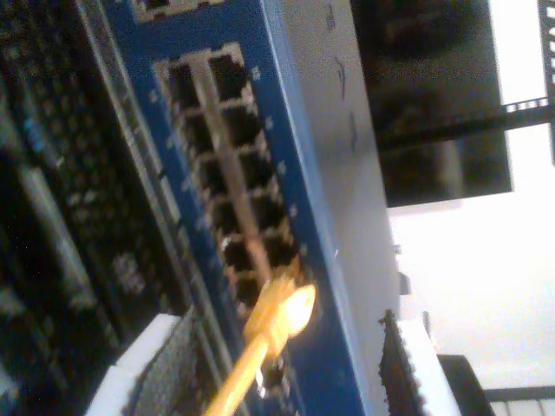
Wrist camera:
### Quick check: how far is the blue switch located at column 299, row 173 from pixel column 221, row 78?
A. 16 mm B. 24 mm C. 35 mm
C

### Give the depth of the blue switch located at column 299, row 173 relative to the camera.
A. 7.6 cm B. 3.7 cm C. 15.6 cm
C

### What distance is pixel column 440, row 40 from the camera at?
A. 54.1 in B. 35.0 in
B

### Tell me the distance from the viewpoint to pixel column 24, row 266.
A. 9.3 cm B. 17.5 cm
B

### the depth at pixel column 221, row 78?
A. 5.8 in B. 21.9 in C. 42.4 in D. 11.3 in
A

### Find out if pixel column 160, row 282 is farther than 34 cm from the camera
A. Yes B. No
B

